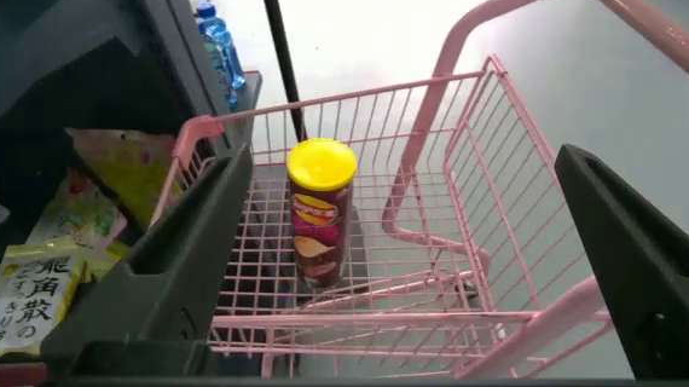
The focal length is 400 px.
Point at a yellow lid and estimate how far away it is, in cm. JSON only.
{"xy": [322, 160], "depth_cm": 39.8}
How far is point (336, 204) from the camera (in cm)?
40.5
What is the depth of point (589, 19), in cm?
206.9
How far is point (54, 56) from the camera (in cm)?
36.0
